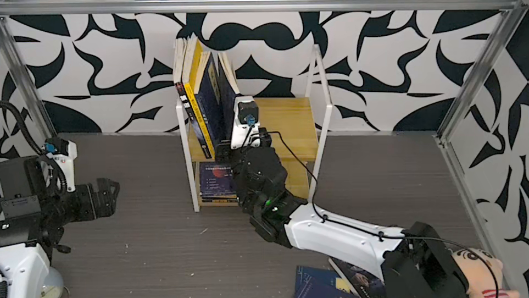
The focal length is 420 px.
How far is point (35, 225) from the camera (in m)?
0.548
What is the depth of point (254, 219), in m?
0.684
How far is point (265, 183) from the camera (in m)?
0.654
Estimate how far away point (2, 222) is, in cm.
55.6
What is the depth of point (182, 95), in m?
0.771
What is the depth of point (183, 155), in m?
0.893
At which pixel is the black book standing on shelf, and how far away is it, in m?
(183, 97), 0.774 m
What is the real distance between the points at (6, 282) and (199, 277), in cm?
51.2
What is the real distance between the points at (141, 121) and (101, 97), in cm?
13.5
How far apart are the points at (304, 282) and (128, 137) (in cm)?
67.6
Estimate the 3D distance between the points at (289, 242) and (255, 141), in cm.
18.5
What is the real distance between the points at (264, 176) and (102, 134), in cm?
80.3
